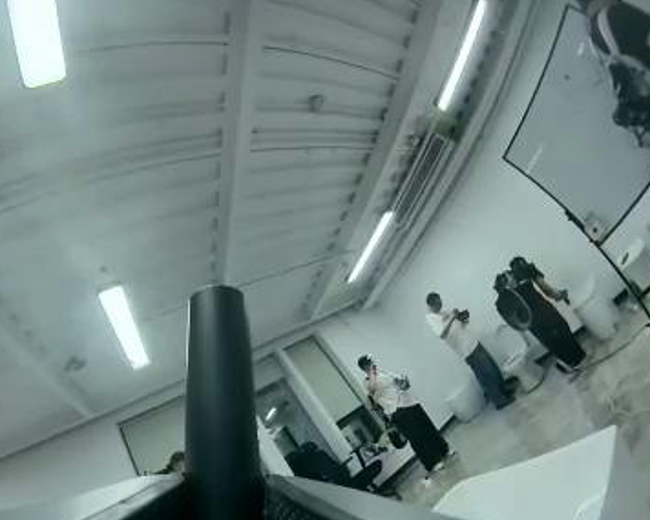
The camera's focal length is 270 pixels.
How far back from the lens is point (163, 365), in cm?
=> 274.7 centimeters
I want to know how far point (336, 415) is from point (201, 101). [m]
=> 3.933 meters
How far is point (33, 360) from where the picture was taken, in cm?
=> 122.0 centimeters
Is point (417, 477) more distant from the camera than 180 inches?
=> No
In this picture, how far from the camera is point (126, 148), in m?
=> 1.344 meters
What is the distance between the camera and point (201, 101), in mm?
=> 1540 millimeters
